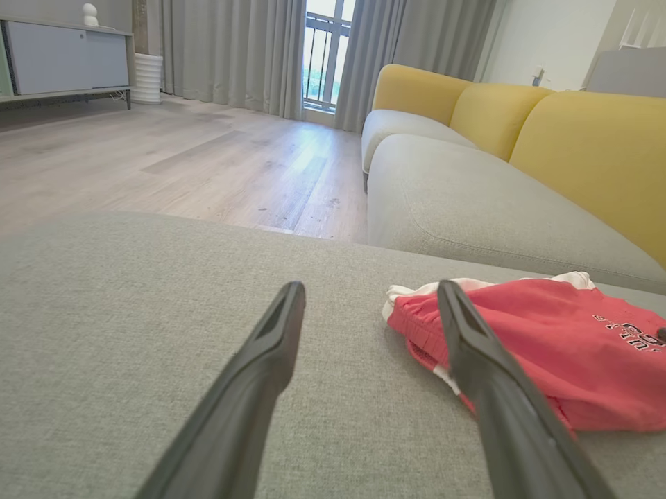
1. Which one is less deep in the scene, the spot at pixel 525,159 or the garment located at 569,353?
the garment located at 569,353
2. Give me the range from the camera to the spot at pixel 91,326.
approximately 225 millimetres
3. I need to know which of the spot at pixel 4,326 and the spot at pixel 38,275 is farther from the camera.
the spot at pixel 38,275
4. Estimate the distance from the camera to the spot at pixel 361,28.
approximately 3164 millimetres
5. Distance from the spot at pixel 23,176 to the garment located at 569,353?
approximately 1704 millimetres
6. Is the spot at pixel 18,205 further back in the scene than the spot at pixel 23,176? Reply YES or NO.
NO
